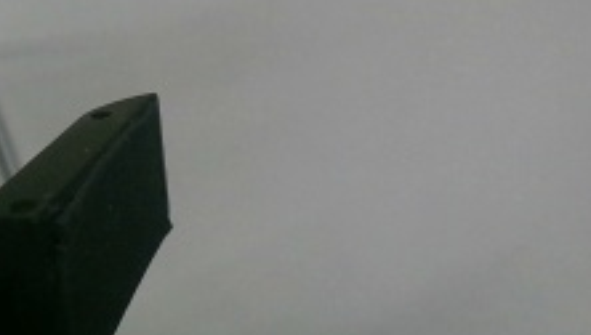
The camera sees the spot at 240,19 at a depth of 0.238m.
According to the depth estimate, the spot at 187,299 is 0.206m from the camera.
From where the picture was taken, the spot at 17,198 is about 0.071m away.
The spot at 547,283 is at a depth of 0.242m.
